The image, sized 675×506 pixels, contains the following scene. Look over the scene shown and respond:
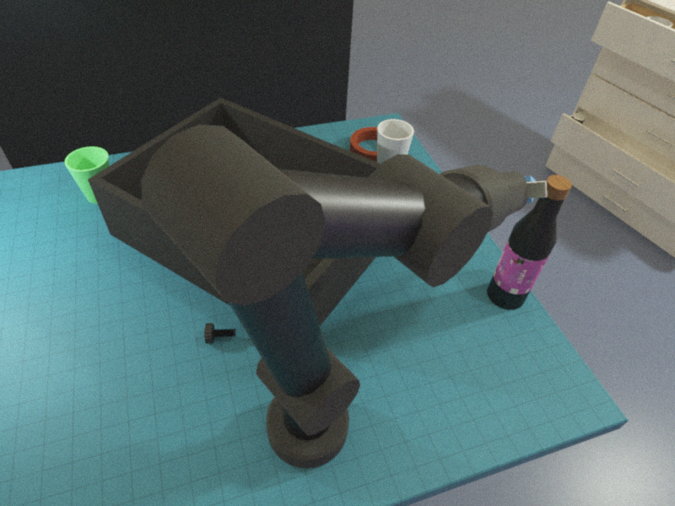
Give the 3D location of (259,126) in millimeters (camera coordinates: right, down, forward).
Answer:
(-142, -231, 906)

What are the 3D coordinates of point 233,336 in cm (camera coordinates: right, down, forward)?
(-14.9, 11.9, 70.9)

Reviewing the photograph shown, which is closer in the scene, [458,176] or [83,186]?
[458,176]

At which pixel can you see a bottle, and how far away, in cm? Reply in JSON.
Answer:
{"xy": [528, 248], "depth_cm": 68.0}

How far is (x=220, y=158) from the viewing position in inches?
11.08

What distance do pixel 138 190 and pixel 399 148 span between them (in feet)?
1.508

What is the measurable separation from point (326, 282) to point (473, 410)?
260mm

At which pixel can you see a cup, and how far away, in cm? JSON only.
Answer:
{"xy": [87, 162], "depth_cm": 89.0}

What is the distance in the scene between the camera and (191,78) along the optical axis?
1307 millimetres

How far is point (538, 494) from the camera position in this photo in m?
1.376

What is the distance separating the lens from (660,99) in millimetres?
1890

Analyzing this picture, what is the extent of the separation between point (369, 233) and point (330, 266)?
328 mm

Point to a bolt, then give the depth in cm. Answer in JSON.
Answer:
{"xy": [216, 333], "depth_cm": 70.2}

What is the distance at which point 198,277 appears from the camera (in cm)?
75.8

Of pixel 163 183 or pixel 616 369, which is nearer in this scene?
pixel 163 183

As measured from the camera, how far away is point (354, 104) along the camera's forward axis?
8.924ft

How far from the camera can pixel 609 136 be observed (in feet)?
7.171

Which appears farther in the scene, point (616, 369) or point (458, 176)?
point (616, 369)

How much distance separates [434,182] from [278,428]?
14.51 inches

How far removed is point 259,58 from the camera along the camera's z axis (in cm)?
132.8
